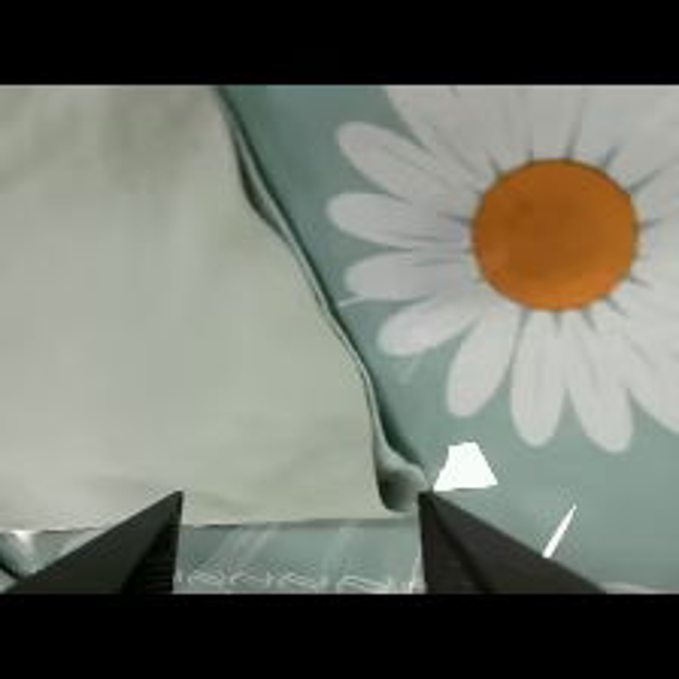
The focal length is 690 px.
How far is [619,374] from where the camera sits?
0.176 m

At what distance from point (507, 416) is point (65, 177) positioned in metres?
0.172

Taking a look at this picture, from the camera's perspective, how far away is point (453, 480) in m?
0.227

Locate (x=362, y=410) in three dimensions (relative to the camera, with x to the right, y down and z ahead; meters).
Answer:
(0.022, 0.011, 0.230)

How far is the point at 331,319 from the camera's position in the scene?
21.6 centimetres

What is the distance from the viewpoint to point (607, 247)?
0.525ft

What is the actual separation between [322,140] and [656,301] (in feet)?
0.302

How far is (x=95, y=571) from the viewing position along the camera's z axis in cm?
13.9

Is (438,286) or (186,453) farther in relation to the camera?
(186,453)

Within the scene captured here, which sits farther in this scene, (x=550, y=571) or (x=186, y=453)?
(x=186, y=453)

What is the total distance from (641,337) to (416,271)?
5.8 centimetres

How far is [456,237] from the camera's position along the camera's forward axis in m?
0.178

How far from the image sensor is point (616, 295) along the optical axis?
16.5 centimetres

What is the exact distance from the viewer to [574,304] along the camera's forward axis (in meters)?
0.172

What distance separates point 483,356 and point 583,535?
0.213ft

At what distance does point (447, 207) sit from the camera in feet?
0.576

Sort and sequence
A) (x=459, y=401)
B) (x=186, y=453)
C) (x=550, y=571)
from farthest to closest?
1. (x=186, y=453)
2. (x=459, y=401)
3. (x=550, y=571)

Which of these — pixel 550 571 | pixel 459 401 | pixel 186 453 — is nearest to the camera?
pixel 550 571

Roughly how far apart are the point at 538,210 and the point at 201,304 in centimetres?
12.2

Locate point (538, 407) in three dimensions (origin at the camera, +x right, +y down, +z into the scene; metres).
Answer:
(0.068, 0.009, 0.195)

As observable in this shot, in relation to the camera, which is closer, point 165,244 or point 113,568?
point 113,568

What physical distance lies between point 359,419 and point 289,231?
67 millimetres

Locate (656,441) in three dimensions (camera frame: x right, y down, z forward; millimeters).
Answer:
(93, 16, 179)
